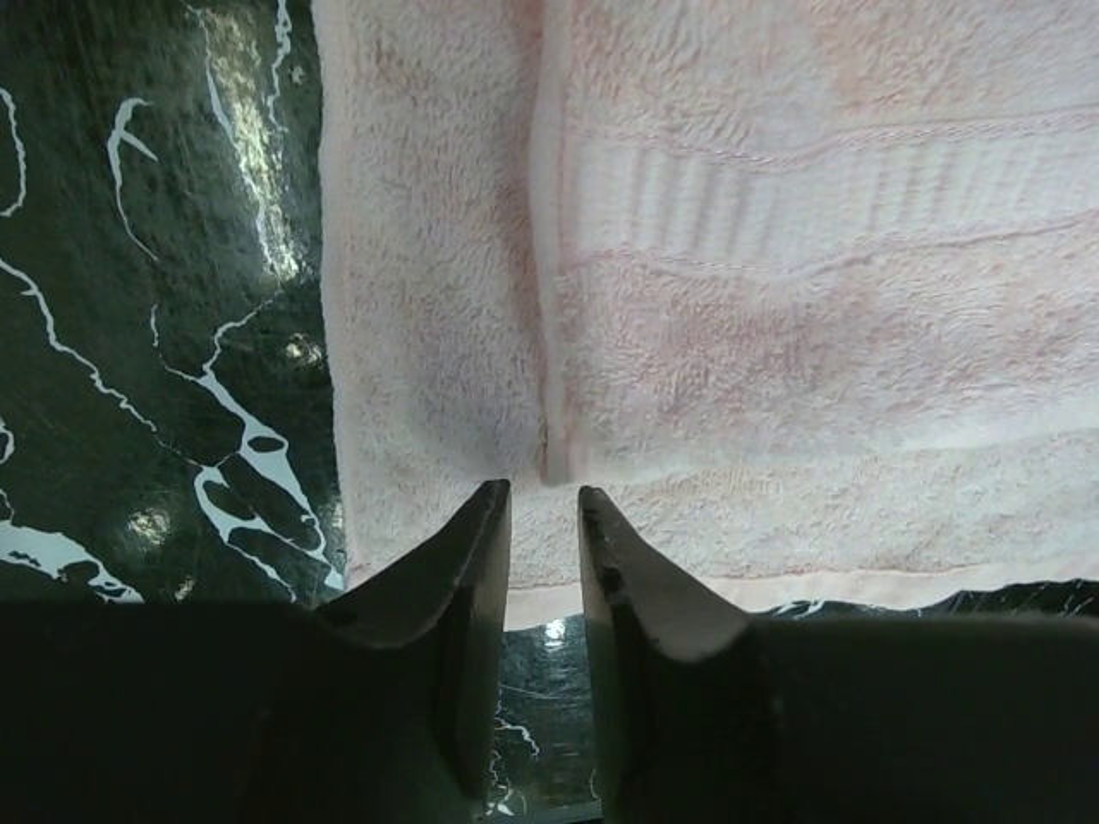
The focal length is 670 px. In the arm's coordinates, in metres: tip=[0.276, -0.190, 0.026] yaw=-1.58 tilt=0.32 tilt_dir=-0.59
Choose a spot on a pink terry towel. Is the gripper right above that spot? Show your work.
Pink terry towel: pixel (734, 265)
Spot straight below the gripper: (532, 462)
Error right in the picture: about 0.041 m
Error up in the picture: about 0.049 m
Picture right, in the arm's axes = (cos(yaw), sin(yaw)) = (cos(-1.58), sin(-1.58)) = (-0.009, -1.000)
Picture up, in the arm's axes = (-sin(yaw), cos(yaw)) = (1.000, -0.009)
Move = error right * picture right + error up * picture up = 0.041 * (-0.009, -1.000) + 0.049 * (1.000, -0.009) = (0.049, -0.041) m
Target = tip + move = (0.276, -0.190) + (0.049, -0.041) = (0.325, -0.231) m
Distance to move = sqrt(0.049^2 + (-0.041)^2) = 0.064 m
Lined up (within 0.02 m)? 0.064 >= 0.02, so no
